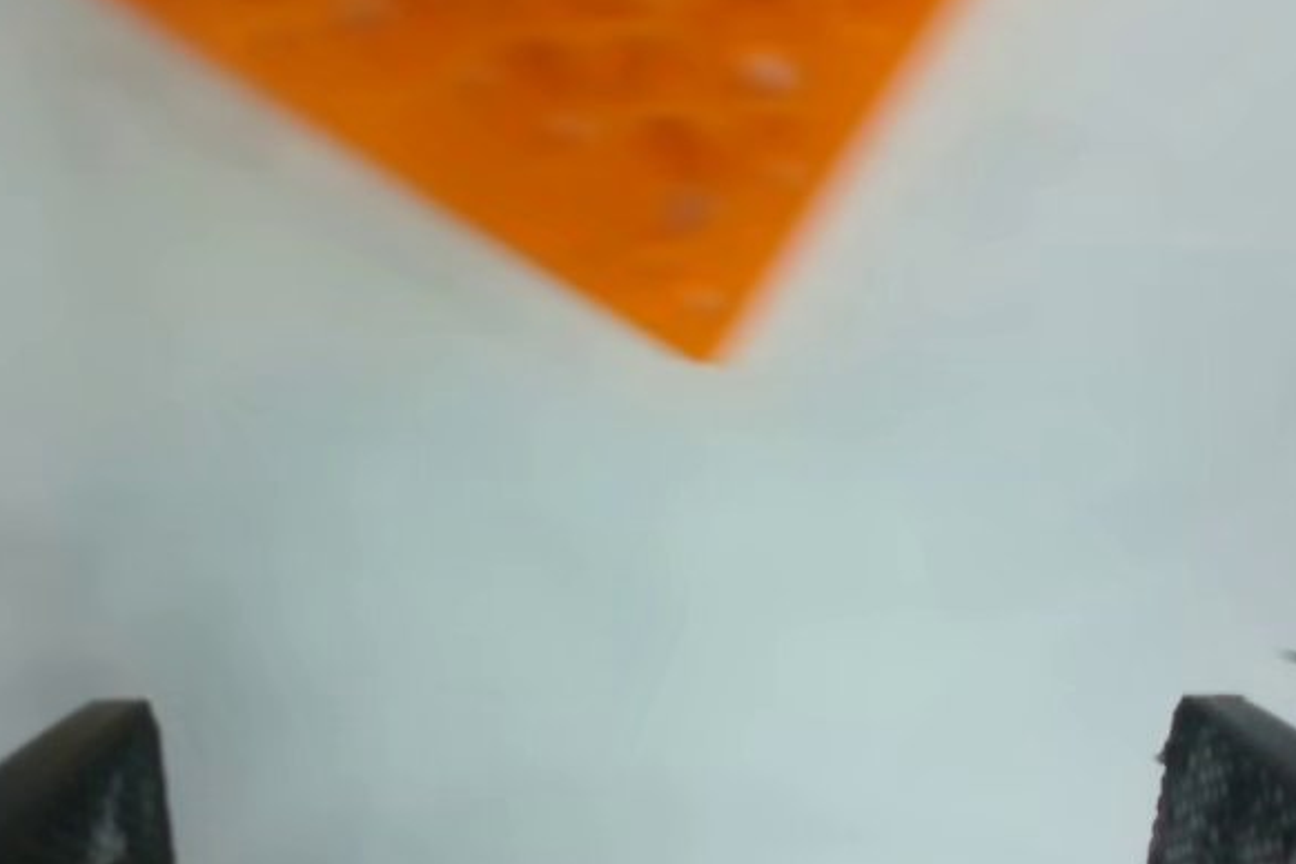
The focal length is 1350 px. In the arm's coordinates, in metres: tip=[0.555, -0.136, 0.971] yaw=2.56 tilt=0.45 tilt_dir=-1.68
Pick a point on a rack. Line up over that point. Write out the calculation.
Rack: pixel (571, 67)
Where the gripper would land: (790, 564)
Offset right in the picture ≈ -0.051 m
Offset up in the picture ≈ 0.121 m
Picture right, in the arm's axes = (cos(yaw), sin(yaw)) = (cos(2.56), sin(2.56)) = (-0.836, 0.549)
Picture up, in the arm's axes = (-sin(yaw), cos(yaw)) = (-0.549, -0.836)
Move = offset right × picture right + offset up × picture up = -0.051 × (-0.836, 0.549) + 0.121 × (-0.549, -0.836) = (-0.024, -0.129) m
Goal = tip + move = (0.555, -0.136) + (-0.024, -0.129) = (0.531, -0.265) m
Length of the move = √((-0.024)² + (-0.129)²) = 0.131 m
Lined up to begin with (within 0.02 m)? 0.131 ≥ 0.02, so no
